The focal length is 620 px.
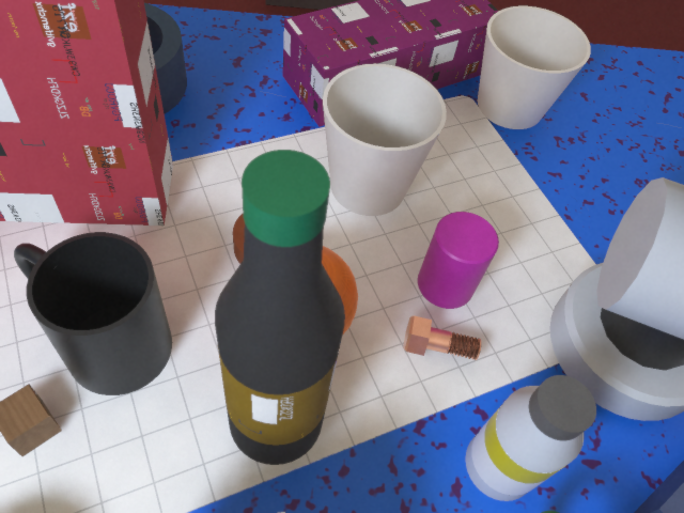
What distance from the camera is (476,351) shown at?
0.42 meters

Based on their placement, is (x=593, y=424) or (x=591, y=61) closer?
(x=593, y=424)

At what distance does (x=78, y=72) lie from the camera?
35.3cm

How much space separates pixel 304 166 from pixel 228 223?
0.28 meters

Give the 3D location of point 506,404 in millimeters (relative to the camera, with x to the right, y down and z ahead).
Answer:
(90, 81, 343)

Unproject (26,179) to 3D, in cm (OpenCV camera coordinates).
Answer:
(-21.6, -5.3, 42.5)

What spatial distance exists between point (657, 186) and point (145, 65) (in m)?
0.32

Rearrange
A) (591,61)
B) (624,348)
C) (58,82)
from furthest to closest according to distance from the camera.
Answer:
(591,61), (624,348), (58,82)

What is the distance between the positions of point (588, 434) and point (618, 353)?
0.192ft

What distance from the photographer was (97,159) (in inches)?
16.24

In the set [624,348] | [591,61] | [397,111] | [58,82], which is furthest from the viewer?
[591,61]

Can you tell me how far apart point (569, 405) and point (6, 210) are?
39.8cm

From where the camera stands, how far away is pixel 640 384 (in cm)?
40.2

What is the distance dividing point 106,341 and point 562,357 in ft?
0.98

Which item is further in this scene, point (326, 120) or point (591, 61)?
point (591, 61)

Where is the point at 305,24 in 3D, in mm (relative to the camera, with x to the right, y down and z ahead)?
(-32, -199, 534)

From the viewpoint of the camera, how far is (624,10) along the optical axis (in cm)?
235.8

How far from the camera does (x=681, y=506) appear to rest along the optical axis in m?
0.35

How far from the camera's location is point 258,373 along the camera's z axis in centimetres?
27.2

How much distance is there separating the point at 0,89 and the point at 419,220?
30.5cm

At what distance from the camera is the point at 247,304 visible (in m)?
0.25

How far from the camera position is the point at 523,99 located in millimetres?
539
